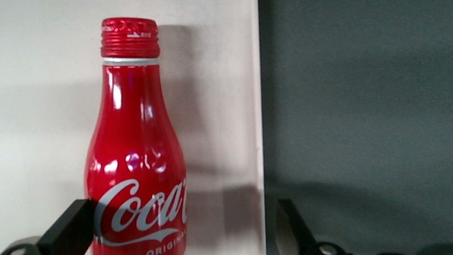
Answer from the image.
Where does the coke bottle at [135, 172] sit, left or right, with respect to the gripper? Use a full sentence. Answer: With the gripper as reference, the coke bottle at [135, 172] sits to the left.
